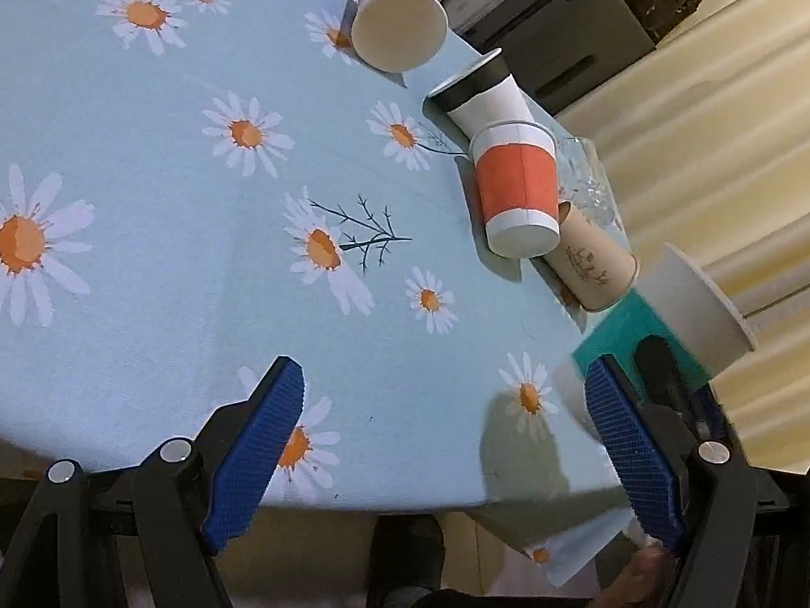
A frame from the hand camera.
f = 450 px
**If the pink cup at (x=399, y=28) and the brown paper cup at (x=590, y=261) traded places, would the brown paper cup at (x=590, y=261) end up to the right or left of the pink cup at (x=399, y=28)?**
left

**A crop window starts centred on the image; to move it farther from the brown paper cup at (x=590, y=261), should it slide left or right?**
left

